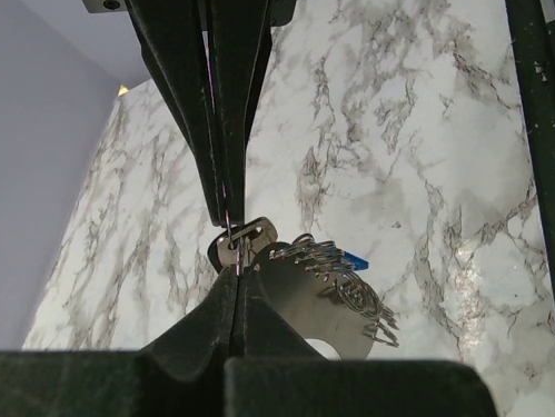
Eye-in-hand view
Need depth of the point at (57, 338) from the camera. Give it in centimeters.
Roughly 60.7 centimeters.
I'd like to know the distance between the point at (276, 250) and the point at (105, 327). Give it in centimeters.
My estimate is 46.1 centimeters.
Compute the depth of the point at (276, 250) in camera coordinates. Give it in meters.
Its depth is about 0.177 meters.
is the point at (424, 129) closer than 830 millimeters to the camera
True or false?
true
